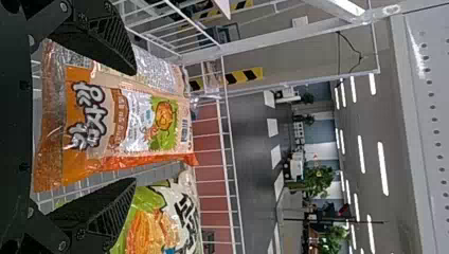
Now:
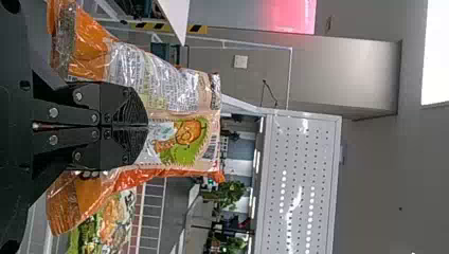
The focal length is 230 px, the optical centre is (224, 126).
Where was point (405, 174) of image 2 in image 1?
out of view
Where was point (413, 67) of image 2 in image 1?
out of view
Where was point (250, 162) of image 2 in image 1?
[333, 143]
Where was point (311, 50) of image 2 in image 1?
out of view
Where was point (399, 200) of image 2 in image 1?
out of view
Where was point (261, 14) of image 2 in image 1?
out of view
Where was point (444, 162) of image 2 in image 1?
out of view
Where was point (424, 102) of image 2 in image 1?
out of view
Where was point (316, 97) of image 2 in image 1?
hidden
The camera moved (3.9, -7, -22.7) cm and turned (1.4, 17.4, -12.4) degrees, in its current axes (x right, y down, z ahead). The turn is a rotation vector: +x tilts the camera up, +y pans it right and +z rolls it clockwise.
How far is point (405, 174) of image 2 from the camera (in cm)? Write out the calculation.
Match in image 1: out of view, so can't triangulate
Depth ~ 199.7 cm
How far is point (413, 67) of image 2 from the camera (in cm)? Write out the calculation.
Match in image 1: out of view, so can't triangulate
Depth ~ 204.1 cm
